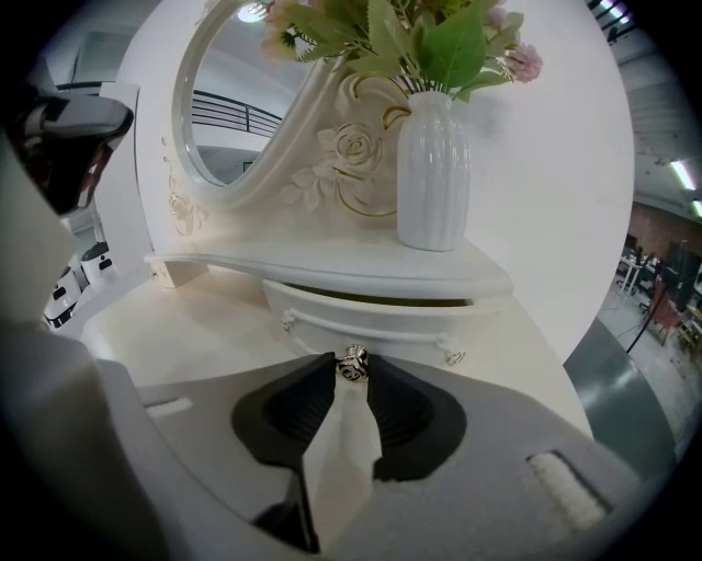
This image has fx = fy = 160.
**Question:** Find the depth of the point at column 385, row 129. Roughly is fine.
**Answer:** 15 cm

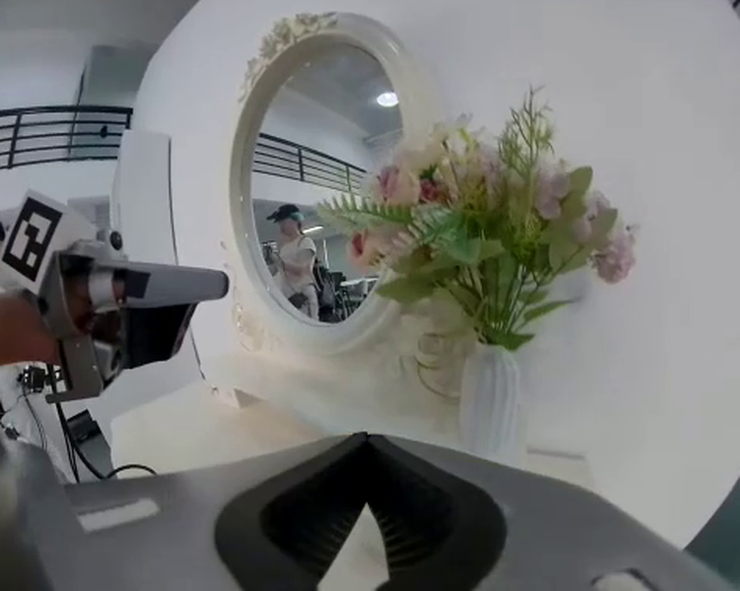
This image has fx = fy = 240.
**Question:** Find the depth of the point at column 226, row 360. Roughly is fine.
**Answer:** 60 cm

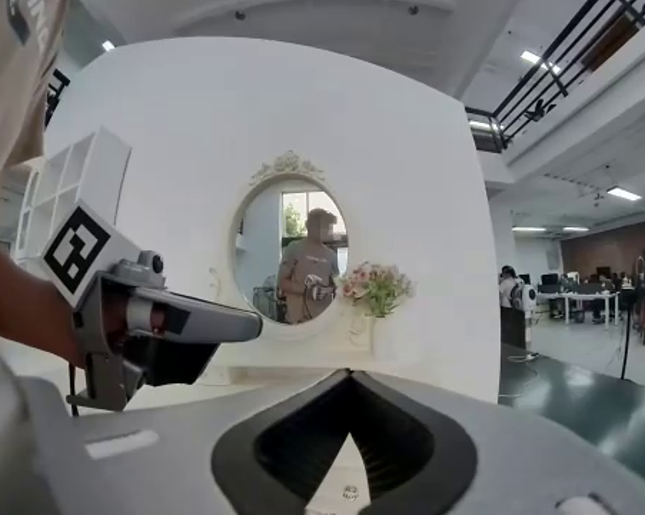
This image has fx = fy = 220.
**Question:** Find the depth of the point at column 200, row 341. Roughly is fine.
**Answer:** 16 cm

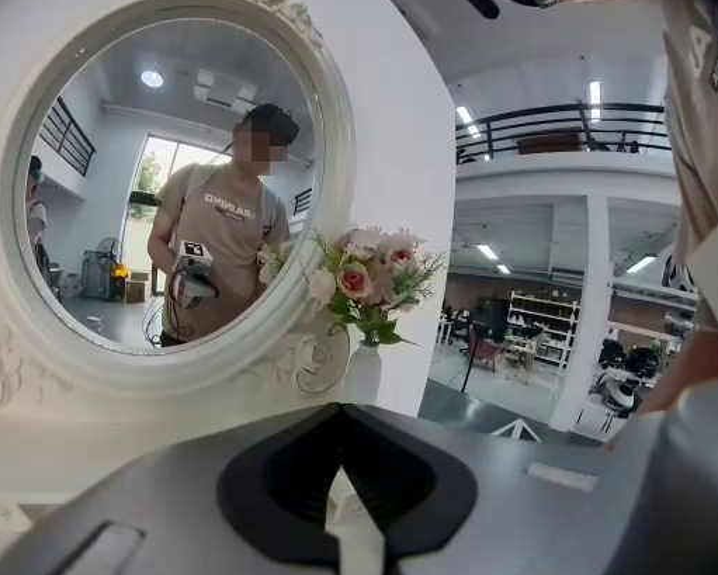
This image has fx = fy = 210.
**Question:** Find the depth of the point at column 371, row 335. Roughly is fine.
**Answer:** 34 cm

